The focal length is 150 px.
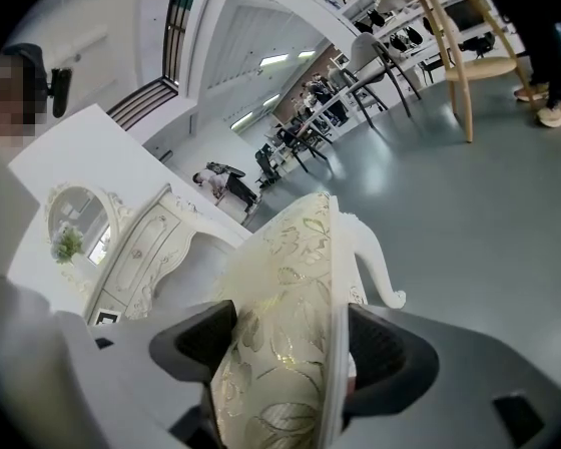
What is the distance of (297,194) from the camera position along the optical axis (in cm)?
167.0

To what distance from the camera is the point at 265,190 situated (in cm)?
368.8

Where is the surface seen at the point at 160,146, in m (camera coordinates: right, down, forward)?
(-2.619, -1.690, 2.645)

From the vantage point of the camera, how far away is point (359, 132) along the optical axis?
1400 millimetres

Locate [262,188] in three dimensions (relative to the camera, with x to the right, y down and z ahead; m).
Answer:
(-0.490, -0.983, 4.128)

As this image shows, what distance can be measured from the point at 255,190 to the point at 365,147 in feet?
10.990

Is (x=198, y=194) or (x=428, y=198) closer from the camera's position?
(x=428, y=198)

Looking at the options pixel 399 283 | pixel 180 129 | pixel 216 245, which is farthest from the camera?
pixel 180 129

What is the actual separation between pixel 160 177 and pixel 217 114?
417.6 centimetres

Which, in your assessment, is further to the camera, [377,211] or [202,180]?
[202,180]

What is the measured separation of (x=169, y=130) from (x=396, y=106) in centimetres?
366.3

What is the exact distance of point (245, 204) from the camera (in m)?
3.293

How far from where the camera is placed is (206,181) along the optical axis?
2.803m

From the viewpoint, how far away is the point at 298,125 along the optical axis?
167.1 centimetres

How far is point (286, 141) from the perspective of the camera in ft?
5.529

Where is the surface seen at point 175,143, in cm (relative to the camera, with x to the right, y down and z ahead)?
(-265.1, -202.9, 318.0)

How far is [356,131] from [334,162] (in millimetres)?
586

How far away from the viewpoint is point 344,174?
3.565ft

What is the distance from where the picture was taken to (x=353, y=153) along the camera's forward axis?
120.1cm

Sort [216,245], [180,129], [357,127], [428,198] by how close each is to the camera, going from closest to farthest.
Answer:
[428,198] → [216,245] → [357,127] → [180,129]

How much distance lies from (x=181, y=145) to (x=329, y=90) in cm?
394.9

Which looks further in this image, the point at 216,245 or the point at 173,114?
the point at 173,114

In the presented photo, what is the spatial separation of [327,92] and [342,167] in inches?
133.20
